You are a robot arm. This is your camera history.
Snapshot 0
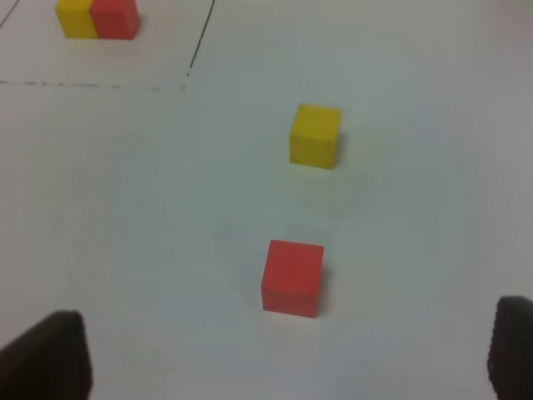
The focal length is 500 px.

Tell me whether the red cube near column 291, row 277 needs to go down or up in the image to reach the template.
up

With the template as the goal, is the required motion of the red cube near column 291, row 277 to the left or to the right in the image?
left

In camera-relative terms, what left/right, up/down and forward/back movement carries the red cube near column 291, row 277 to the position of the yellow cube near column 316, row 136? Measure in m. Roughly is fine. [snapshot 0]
right by 0.03, then up by 0.11, then forward by 0.08

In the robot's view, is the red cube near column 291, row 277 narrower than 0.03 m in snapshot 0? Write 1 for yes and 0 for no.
0

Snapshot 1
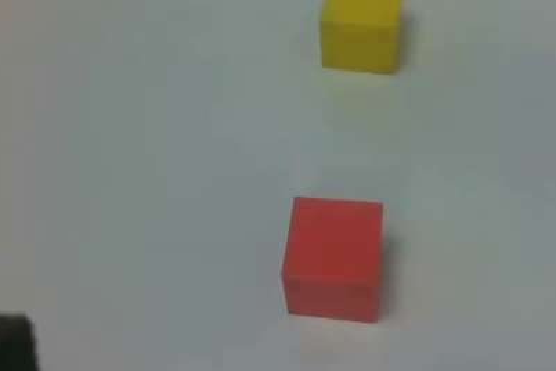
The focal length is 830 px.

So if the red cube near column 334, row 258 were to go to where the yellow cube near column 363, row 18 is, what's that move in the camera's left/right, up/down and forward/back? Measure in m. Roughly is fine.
right by 0.02, then up by 0.11, then forward by 0.08

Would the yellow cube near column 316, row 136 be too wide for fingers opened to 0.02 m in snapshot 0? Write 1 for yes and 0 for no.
1

